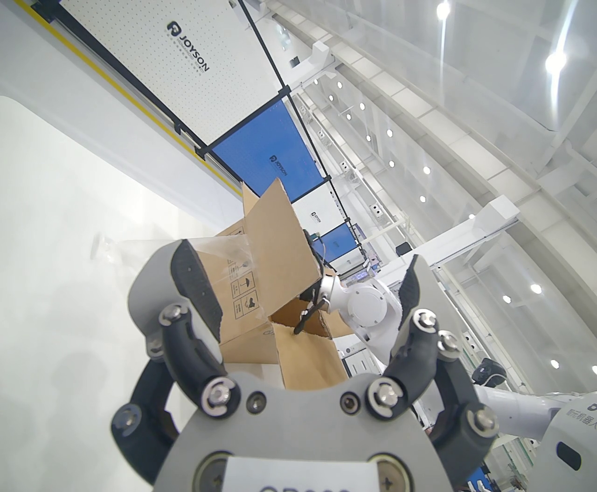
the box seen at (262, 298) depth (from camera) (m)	0.36
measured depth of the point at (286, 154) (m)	2.89
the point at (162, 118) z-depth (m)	2.03
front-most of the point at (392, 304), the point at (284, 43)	point at (392, 304)
